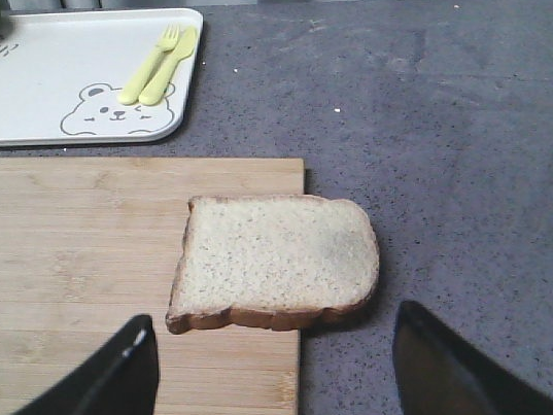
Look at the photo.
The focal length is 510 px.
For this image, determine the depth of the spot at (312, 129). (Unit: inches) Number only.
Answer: 19.4
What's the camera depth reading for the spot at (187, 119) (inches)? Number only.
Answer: 20.2
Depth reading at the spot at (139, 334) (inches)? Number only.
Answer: 3.9
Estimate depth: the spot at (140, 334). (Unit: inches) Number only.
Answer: 3.9
